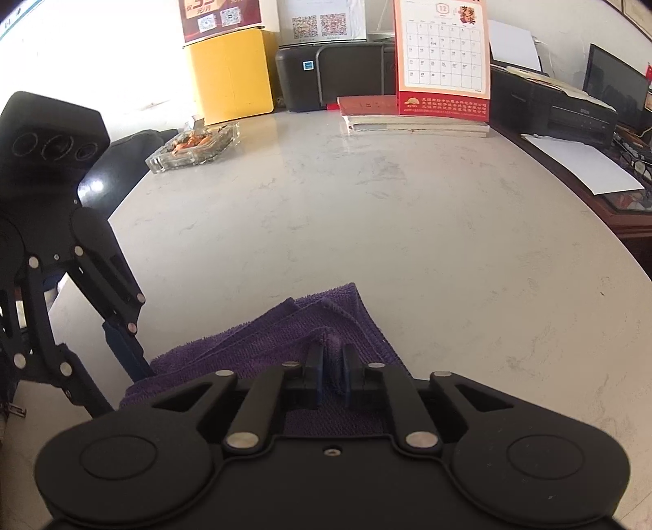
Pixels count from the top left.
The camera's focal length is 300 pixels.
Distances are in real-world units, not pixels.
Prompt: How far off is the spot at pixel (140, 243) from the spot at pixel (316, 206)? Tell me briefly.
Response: Just about 196 mm.

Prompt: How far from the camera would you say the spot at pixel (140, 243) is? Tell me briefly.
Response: 281 mm, roughly.

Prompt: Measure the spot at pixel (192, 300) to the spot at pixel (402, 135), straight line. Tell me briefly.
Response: ~380 mm

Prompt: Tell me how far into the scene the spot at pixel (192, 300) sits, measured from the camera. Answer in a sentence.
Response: Its depth is about 219 mm.

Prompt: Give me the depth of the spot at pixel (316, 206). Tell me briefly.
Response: Maybe 295 mm.

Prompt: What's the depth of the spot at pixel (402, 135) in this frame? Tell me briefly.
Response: Roughly 423 mm.

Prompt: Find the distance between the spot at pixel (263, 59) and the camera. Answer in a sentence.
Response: Its depth is about 500 mm.

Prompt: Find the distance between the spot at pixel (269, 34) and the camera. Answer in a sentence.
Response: Its depth is about 484 mm.

